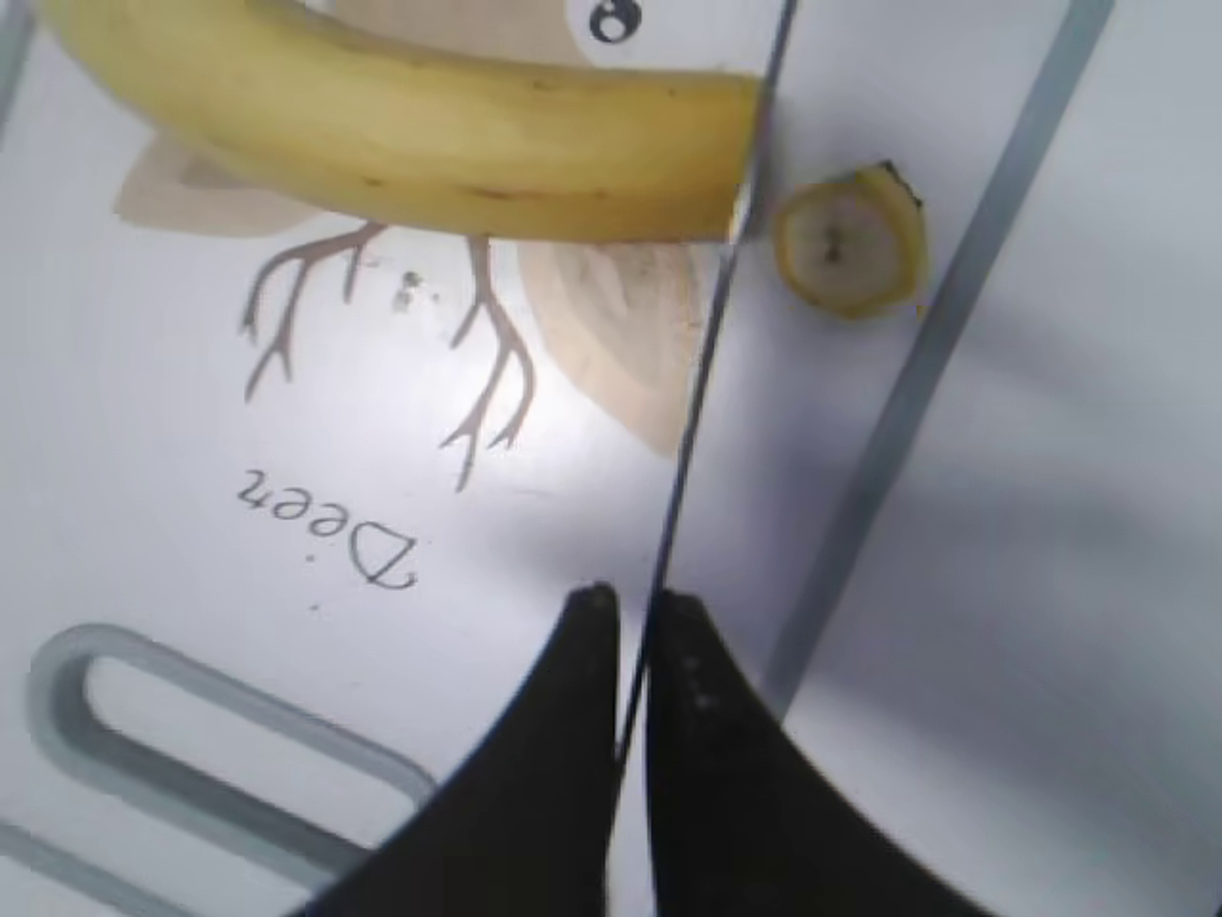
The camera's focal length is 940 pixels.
### What depth does the camera see the slice at? Report lengths in millimeters. Tell me briefly.
The camera is separated from the slice by 211 mm.

### What depth does the camera see the banana at? Report lengths in millimeters. Tell me briefly.
The camera is separated from the banana by 175 mm.

### What depth does the camera see the knife blade at? Report lengths in millimeters. Tell me briefly.
The camera is separated from the knife blade by 218 mm.

### narrower than 80 mm, the slice?
Yes

